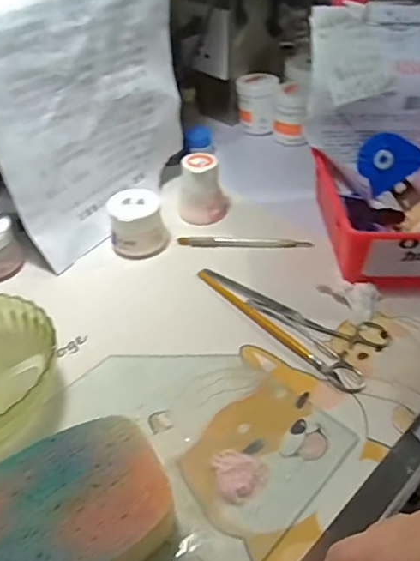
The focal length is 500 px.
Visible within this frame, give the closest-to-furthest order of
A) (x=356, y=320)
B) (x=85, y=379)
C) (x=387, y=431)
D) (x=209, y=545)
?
1. (x=209, y=545)
2. (x=387, y=431)
3. (x=85, y=379)
4. (x=356, y=320)

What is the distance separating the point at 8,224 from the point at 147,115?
0.182 metres

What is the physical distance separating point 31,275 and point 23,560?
279 mm

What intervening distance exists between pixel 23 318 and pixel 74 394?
0.235 ft

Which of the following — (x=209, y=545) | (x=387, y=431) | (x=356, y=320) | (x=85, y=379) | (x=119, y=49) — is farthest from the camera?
(x=119, y=49)

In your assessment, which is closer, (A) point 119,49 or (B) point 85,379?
(B) point 85,379

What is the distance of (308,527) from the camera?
29.8 cm

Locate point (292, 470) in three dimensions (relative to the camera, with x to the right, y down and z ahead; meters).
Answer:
(0.054, 0.123, 0.323)

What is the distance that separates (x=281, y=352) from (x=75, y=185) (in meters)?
0.259

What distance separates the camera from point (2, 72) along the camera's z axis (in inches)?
15.54

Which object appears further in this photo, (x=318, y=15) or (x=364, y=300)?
(x=318, y=15)

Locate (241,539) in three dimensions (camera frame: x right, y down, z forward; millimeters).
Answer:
(18, 151, 293)

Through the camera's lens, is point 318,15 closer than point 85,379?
No

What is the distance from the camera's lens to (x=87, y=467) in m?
0.293

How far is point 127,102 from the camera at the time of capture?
1.646 ft

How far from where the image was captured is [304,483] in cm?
31.7

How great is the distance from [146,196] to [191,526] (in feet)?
0.980

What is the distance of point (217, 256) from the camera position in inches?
19.39

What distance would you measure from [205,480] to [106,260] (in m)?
0.253

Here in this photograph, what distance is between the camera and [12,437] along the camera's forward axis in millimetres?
343

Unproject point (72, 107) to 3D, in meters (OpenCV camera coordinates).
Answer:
(-0.125, -0.158, 0.460)

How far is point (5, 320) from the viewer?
390 mm

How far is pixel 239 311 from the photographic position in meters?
0.434
